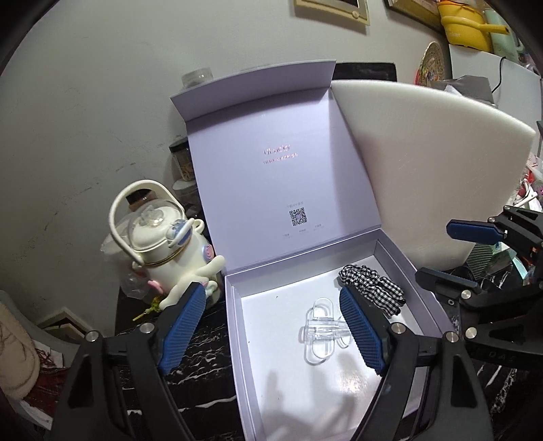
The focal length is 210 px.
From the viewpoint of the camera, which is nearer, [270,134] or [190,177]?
[270,134]

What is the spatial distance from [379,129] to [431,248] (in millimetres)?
176

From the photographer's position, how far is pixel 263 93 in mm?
248

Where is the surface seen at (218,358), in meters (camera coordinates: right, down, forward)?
(-0.067, 0.166, 0.226)

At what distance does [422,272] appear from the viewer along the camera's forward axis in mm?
122

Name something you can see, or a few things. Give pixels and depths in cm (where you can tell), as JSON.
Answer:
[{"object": "white character kettle", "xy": [160, 248], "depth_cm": 19.8}, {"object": "dark marbled bench", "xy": [200, 366], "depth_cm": 21.9}, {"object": "white foam block", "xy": [434, 163], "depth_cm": 16.9}, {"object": "open lilac box", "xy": [238, 339], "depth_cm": 20.9}, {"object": "clear clip", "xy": [321, 334]}, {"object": "checked scrunchie", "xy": [372, 287], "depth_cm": 23.0}]

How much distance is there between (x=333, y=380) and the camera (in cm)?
17.8

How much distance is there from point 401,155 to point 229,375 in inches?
13.11

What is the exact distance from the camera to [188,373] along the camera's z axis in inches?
8.35

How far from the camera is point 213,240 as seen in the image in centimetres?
25.5

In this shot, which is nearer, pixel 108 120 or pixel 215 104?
pixel 215 104

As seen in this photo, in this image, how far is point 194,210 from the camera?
1.149 ft

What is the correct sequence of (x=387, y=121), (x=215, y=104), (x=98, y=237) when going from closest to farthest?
1. (x=387, y=121)
2. (x=215, y=104)
3. (x=98, y=237)

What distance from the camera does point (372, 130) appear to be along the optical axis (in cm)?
21.4

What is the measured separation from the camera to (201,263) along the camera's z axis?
0.234 m

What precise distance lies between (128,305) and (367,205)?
449 mm

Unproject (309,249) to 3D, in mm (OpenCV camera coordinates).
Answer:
(49, 25, 259)

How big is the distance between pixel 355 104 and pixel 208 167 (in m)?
0.212
